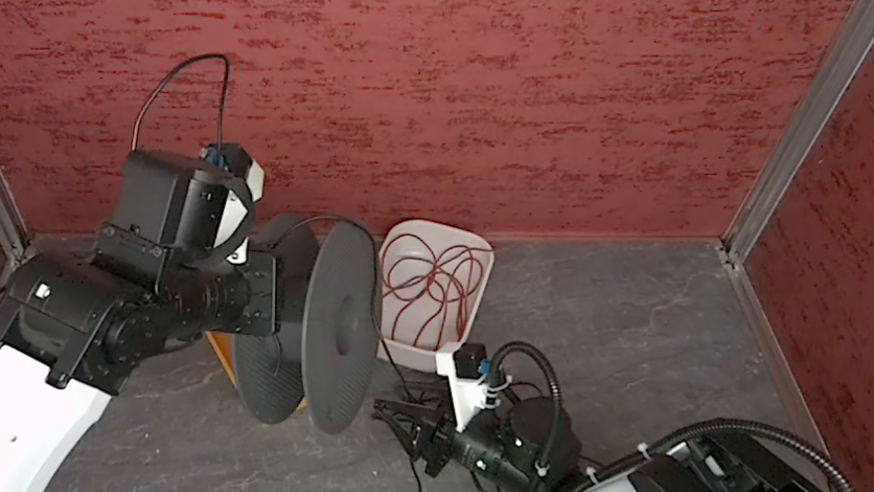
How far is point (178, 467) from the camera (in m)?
0.987
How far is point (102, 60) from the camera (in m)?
1.019
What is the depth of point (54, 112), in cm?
109.3
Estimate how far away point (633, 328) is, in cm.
112.8
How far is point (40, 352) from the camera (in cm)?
42.4
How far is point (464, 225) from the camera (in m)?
1.215
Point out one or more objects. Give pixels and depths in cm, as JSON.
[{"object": "red thin cable", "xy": [446, 273], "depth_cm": 117.8}]
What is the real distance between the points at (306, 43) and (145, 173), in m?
0.592
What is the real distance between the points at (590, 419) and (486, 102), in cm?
46.2
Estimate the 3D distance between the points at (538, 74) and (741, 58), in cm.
26.7
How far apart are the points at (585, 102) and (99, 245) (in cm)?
80.0
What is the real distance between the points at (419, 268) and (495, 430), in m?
0.413
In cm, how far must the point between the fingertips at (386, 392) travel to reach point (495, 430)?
13.8
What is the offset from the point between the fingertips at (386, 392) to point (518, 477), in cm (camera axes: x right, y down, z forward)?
13.2, 7.9, -9.9
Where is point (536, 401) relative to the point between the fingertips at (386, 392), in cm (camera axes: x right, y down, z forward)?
14.4, -0.4, -13.0
